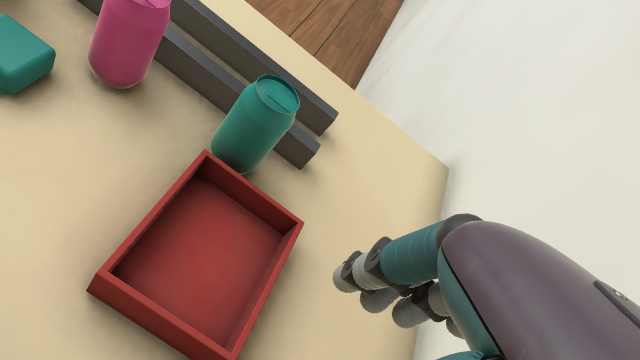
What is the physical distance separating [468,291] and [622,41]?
0.47 m

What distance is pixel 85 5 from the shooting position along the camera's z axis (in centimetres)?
41.9

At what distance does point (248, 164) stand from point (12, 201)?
16.6 centimetres

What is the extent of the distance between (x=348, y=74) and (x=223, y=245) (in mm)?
1828

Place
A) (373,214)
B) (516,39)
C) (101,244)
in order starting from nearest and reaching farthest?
(101,244) < (373,214) < (516,39)

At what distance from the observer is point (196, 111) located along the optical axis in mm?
428

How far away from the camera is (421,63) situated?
3.989 feet

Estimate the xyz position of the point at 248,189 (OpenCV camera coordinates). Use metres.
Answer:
(-0.057, 0.008, 0.377)

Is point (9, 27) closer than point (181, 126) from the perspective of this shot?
Yes

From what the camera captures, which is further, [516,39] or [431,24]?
[431,24]

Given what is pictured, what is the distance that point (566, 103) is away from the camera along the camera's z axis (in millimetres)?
473

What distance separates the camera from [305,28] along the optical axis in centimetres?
211.1

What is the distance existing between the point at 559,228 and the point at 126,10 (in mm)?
356

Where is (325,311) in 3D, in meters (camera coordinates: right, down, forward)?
(0.005, 0.108, 0.389)

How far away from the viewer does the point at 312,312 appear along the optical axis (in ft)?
1.25

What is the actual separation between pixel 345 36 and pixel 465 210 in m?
1.91

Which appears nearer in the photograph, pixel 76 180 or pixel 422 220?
pixel 76 180

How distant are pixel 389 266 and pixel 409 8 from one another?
239.3 cm

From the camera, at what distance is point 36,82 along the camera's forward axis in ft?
1.16

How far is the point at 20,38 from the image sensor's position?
0.34m

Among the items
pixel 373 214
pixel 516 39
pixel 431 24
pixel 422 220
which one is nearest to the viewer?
pixel 373 214

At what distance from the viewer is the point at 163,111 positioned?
0.41 meters

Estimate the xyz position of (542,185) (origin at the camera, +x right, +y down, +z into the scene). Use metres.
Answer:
(0.196, 0.005, 0.417)
